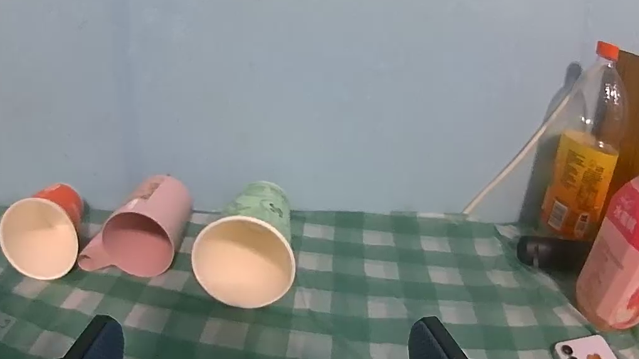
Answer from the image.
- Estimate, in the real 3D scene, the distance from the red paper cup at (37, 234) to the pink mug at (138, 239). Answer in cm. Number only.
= 12.0
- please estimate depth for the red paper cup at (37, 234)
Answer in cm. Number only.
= 37.2
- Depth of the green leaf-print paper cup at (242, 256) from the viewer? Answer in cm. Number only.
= 35.8
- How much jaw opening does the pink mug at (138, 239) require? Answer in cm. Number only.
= 7.3
